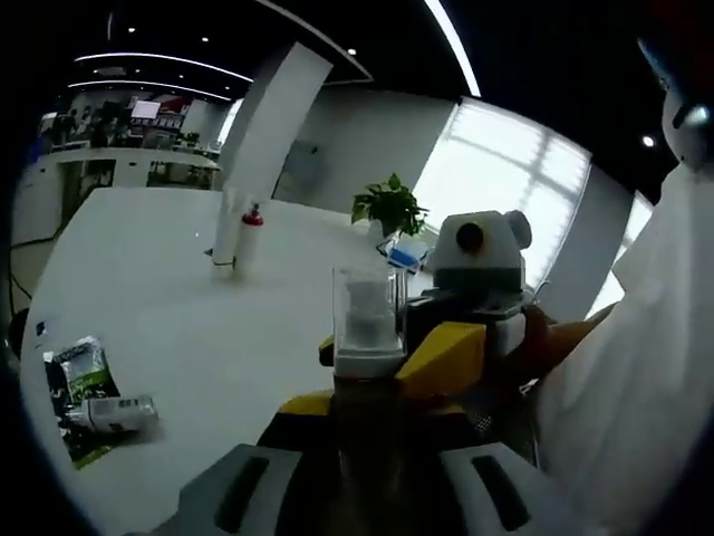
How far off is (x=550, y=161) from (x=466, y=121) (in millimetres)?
1104

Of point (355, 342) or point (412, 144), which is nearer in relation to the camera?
point (355, 342)

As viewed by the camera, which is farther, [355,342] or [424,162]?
[424,162]

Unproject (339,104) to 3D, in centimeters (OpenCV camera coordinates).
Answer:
(-43.5, -276.8, 288.6)

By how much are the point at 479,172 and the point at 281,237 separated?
2.389m

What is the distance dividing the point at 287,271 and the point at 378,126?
297.2 centimetres

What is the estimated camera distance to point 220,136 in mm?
4409

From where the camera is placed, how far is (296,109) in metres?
2.261

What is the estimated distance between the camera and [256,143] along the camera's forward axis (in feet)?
7.154

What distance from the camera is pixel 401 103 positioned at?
2.482m

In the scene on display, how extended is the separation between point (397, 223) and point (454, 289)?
102.1 cm

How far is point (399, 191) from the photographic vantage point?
118.9 cm

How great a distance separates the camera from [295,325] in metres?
0.392

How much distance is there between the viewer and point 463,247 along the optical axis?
0.566 ft

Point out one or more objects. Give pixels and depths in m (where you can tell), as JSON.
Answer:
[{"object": "sachet", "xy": [84, 385]}, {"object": "white table", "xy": [167, 292], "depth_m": 0.292}, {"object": "red-collared bottle", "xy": [252, 229], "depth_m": 0.398}]

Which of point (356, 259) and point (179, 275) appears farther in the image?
point (356, 259)

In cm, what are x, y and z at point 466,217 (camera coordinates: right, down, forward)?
(7.9, -5.2, 17.1)

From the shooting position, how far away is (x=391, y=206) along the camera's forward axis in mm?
1152
